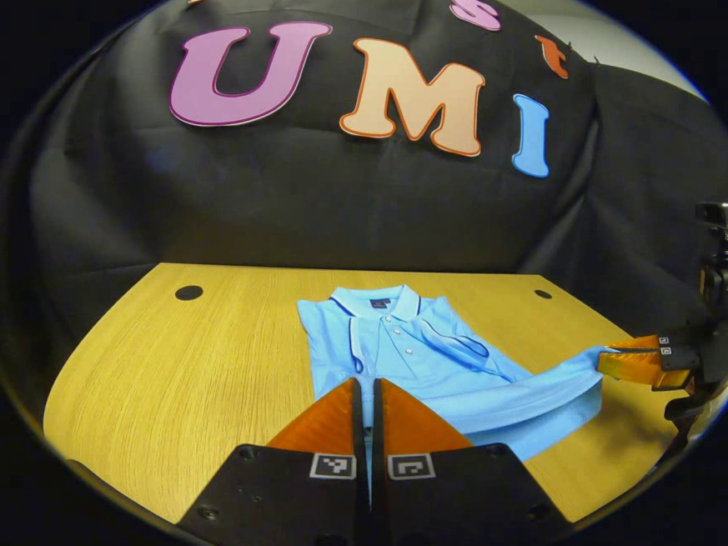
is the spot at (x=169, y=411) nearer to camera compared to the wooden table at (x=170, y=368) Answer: yep
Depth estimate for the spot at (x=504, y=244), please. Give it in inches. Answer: ~26.6 inches
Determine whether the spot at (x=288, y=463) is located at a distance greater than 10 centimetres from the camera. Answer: nope
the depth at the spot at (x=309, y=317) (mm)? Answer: ~391 millimetres
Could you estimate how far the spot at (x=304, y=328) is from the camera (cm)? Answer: ~37.2 centimetres
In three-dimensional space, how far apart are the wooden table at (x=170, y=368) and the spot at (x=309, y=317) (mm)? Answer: ~223 millimetres
